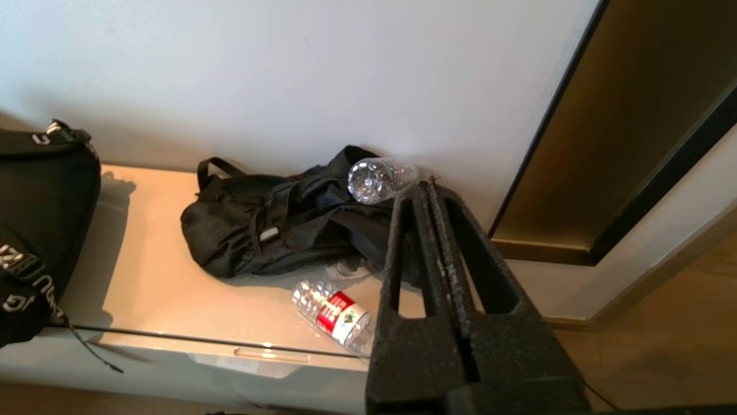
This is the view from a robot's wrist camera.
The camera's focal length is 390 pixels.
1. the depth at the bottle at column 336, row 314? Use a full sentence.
The range from the camera to the bottle at column 336, row 314 is 59.2 cm.
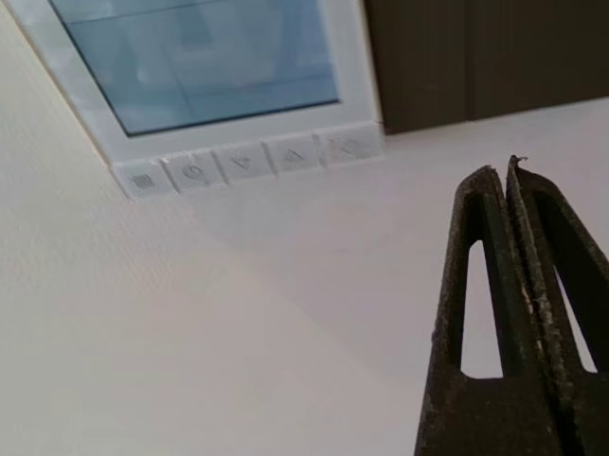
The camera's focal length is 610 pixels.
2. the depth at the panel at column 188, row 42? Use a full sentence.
The range from the camera to the panel at column 188, row 42 is 17.2 cm.
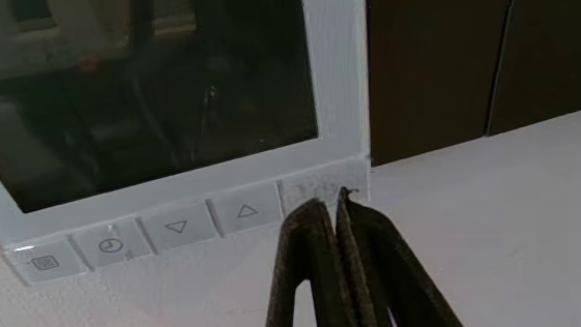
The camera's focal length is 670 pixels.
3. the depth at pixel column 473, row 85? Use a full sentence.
The range from the camera to pixel column 473, row 85 is 15.3 cm.
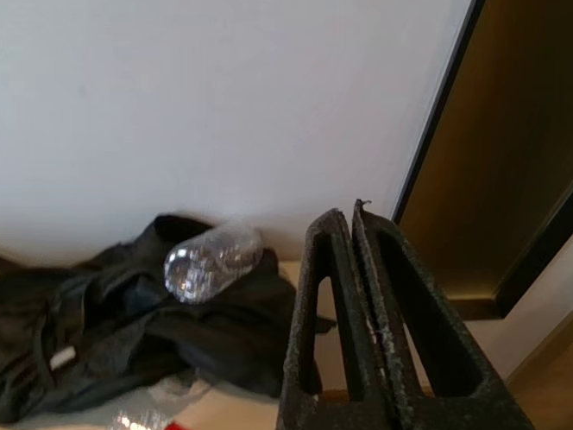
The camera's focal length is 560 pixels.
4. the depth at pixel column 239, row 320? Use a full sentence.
The range from the camera to pixel column 239, row 320 is 65.4 cm.
